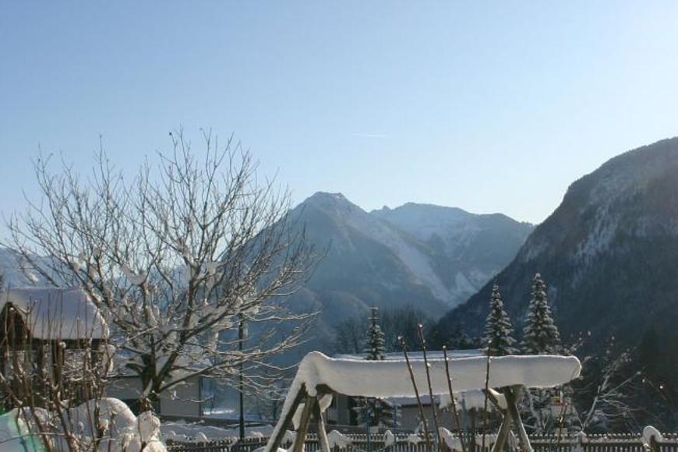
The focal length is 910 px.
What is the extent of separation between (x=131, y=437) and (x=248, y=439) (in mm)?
16410

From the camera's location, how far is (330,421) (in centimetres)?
4738

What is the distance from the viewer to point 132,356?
944 inches

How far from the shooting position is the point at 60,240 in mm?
24023

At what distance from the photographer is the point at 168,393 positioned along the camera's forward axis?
2597cm

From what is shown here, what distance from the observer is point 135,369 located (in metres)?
24.0

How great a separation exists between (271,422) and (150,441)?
128 ft

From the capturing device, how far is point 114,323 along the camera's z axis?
2291cm

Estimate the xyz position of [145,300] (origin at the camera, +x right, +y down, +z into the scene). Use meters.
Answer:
(-4.73, 1.86, 23.30)

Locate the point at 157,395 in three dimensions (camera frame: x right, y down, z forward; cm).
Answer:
(-395, 377, 2069)

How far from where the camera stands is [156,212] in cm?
2388

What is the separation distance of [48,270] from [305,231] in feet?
22.3

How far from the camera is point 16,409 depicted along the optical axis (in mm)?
10492

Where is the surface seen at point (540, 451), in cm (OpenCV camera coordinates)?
(419, 468, 1835)

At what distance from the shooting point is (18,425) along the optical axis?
10828mm

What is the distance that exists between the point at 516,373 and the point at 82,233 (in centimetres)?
1625
